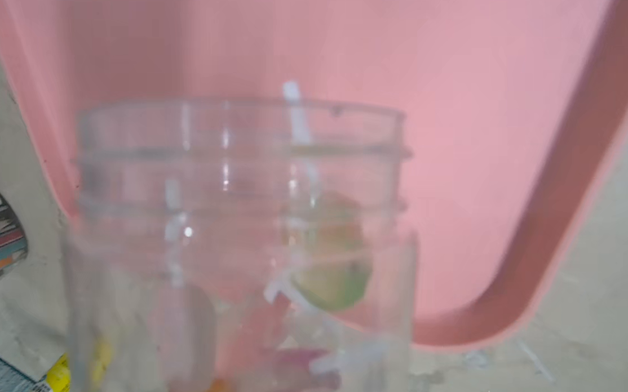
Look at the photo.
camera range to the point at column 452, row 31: 0.111m
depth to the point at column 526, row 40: 0.109m
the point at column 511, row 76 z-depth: 0.114m
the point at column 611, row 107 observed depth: 0.112m
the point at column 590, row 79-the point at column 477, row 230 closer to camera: the point at column 590, row 79
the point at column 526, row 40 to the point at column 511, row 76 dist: 0.008m
